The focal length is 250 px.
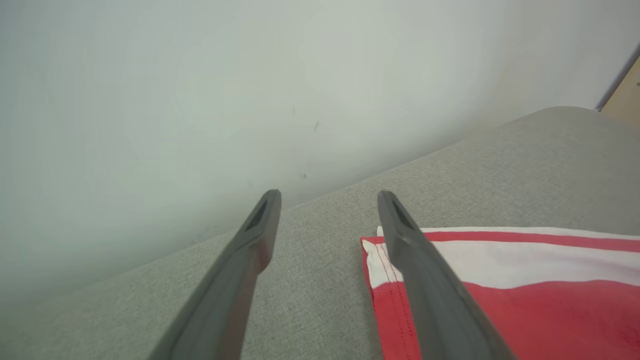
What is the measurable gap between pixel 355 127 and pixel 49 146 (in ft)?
1.25

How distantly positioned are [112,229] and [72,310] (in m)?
0.18

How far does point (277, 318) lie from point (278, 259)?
0.154 feet

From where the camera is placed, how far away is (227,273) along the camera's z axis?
0.07 m

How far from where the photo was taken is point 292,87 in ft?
1.04

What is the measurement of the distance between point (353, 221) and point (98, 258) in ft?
1.18

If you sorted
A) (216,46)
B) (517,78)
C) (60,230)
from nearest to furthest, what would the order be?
(216,46)
(60,230)
(517,78)

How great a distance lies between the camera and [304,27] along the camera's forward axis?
0.924ft

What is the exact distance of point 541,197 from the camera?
252 millimetres

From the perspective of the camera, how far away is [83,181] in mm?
263

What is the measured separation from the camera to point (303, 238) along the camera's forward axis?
0.694 ft

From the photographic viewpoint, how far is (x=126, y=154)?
27.0 centimetres

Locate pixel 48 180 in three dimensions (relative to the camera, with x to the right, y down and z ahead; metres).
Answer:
(-0.292, -0.009, 0.246)

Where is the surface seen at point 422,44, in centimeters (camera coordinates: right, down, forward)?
(16.3, -22.8, 37.3)

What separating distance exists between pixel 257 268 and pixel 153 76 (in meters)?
0.26

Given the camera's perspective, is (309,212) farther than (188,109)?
No

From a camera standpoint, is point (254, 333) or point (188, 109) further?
point (188, 109)

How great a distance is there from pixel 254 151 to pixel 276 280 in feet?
0.71

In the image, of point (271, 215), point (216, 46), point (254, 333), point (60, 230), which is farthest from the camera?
point (60, 230)

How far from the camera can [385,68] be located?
0.37 metres

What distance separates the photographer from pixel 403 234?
0.261 feet

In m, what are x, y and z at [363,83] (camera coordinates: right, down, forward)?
(0.068, -0.161, 0.365)

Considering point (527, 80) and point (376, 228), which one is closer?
point (376, 228)
